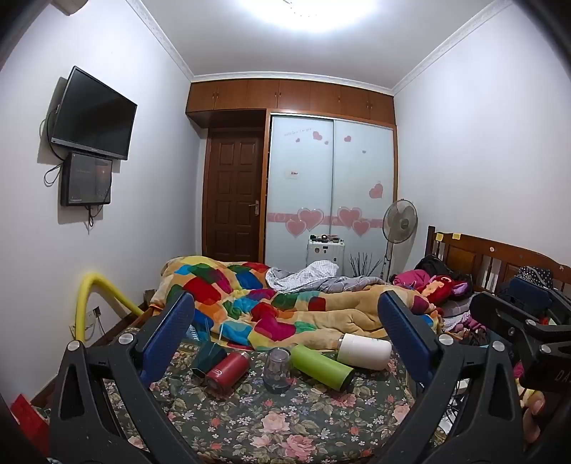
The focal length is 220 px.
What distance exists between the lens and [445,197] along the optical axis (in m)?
1.48

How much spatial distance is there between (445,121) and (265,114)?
195.6 centimetres

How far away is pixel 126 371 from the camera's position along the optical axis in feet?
0.15

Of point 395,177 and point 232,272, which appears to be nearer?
point 232,272

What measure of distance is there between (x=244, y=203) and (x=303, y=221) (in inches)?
38.42

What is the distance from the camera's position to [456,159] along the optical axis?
128.0 centimetres

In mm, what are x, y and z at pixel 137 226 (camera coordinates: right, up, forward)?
(-1258, 26, 1554)

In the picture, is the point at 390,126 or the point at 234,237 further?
the point at 234,237

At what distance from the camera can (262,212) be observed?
7.763 feet

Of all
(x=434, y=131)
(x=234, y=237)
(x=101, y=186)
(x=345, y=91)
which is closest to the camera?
(x=101, y=186)

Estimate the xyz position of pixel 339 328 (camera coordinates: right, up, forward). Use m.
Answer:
(0.217, -0.405, 0.815)

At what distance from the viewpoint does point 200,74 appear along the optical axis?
2.04 m

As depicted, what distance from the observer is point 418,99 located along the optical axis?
5.550 ft

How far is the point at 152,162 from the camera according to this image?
1.69 meters

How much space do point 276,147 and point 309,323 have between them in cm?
197.3

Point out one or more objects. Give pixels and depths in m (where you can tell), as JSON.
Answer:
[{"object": "quilt", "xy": [249, 299], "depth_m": 1.031}, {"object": "green flask", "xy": [323, 367], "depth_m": 0.424}, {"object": "red flask", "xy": [228, 371], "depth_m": 0.400}, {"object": "teal box", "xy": [211, 355], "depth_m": 0.437}, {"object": "cup", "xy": [277, 369], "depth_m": 0.412}, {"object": "bed", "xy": [271, 428]}]

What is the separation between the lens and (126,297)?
126.1 cm

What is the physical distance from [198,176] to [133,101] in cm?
173.6
